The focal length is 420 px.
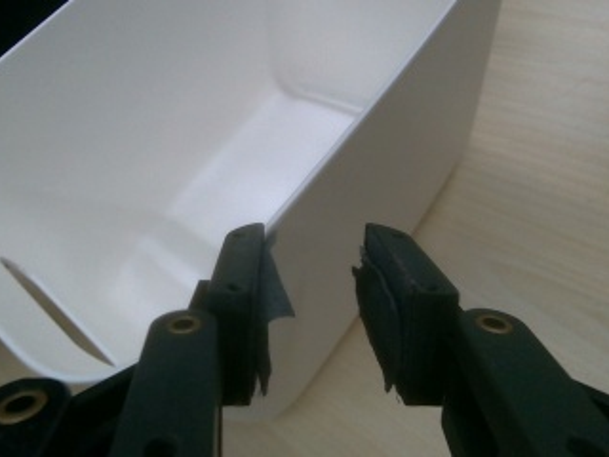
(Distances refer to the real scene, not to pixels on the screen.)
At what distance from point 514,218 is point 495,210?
11 mm

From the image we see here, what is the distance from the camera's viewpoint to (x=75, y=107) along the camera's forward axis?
23.4 cm

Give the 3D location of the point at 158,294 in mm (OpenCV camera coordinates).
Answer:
(-95, 43, 263)

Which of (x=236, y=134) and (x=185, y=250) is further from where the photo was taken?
(x=236, y=134)

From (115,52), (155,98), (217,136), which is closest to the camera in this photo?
(115,52)

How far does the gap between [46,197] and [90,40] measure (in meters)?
0.10

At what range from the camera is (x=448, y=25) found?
0.558 ft

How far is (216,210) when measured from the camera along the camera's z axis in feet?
0.94

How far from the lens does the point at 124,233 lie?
0.28 meters

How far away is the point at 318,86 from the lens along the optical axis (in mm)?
320

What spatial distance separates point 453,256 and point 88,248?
229 mm

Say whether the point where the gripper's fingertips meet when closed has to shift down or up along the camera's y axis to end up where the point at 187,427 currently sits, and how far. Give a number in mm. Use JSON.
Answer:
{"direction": "down", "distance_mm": 17}

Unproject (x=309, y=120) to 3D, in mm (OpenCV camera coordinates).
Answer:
(3, -82, 316)

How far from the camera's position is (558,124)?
0.28 m

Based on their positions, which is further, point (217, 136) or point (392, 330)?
point (217, 136)

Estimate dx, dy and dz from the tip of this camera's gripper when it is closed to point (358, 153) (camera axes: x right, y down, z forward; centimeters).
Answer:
(1.8, -3.2, 3.2)

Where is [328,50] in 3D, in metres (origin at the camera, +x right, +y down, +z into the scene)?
(0.017, -0.128, 0.299)

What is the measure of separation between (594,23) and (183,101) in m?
0.31

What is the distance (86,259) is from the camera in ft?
0.85

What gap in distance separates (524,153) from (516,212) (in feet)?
0.15

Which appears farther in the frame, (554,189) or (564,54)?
(564,54)

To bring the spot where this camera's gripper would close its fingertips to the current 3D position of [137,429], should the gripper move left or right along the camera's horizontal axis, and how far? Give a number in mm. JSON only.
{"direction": "left", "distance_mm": 20}

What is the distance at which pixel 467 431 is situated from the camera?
0.07 m

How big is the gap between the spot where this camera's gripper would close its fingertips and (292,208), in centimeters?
1.3

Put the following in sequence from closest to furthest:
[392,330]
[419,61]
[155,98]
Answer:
[392,330] < [419,61] < [155,98]

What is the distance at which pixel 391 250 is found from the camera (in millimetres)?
87

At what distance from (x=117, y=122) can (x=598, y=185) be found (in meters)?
0.30
